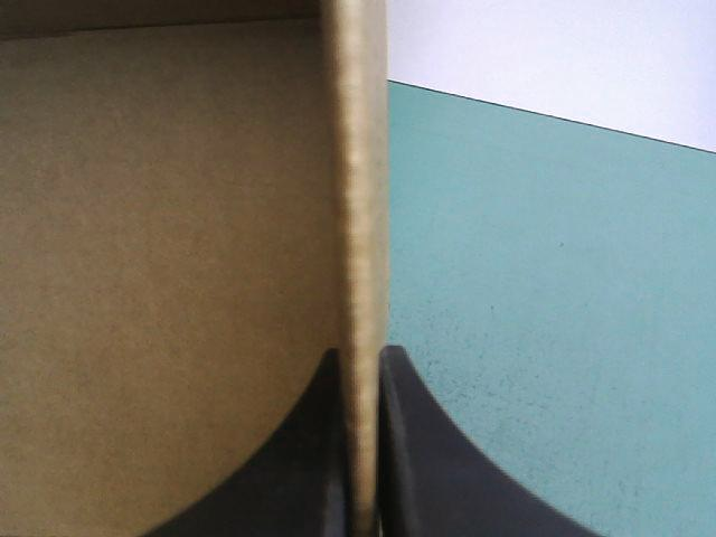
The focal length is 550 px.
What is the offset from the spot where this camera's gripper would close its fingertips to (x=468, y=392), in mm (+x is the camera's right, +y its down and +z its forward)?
(84, 83, 306)

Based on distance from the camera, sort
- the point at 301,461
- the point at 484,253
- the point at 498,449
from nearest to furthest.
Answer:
the point at 301,461 < the point at 498,449 < the point at 484,253

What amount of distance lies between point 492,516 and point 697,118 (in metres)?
0.606

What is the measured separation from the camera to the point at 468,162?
0.531 m

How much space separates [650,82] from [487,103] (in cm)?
16.5

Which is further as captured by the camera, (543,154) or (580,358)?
(543,154)

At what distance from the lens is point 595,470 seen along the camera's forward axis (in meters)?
0.402

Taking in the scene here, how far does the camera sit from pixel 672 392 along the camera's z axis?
16.85 inches

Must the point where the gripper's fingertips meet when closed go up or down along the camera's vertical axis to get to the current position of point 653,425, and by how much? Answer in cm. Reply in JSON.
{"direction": "down", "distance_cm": 10.5}

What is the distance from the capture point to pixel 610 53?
0.572 m

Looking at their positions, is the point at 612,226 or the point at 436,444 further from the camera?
the point at 612,226

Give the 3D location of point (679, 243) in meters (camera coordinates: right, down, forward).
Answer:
(0.283, 0.001, 0.489)

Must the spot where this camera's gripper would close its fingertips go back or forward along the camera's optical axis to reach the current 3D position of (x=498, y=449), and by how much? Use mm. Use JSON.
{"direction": "forward", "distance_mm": 286}

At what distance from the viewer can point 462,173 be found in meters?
0.526

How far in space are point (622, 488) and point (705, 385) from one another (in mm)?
108

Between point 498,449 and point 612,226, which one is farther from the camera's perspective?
point 612,226

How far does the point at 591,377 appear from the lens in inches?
17.06

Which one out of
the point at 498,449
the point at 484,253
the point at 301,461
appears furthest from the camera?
the point at 484,253

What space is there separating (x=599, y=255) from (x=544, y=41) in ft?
0.786

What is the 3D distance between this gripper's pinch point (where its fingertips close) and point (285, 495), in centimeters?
5.5

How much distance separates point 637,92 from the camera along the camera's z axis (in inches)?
22.19

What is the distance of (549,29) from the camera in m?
0.573

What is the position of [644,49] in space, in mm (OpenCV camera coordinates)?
(291, -195, 565)

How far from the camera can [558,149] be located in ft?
1.770

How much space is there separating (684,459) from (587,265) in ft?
0.528

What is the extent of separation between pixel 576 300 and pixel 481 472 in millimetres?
424

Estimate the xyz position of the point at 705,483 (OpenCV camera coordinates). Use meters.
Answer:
(0.249, 0.172, 0.397)
